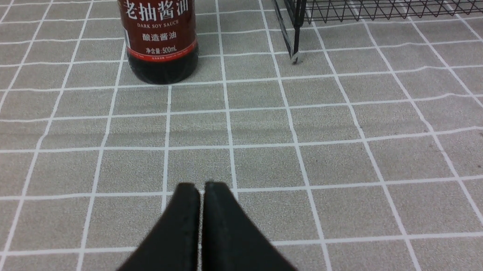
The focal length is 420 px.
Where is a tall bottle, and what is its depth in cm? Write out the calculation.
Pixel: (158, 11)
Opposite edges: (119, 11), (194, 6)
Size in pixels = √((194 − 119)² + (11 − 6)²) = 75 px
True size ≈ 5.9 cm
Distance from the camera = focal length × true size ÷ size in pixels = 420 × 5.9 ÷ 75 = 33.0 cm
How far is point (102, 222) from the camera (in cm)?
26.8
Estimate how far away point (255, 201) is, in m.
0.274
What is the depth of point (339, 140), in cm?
31.0
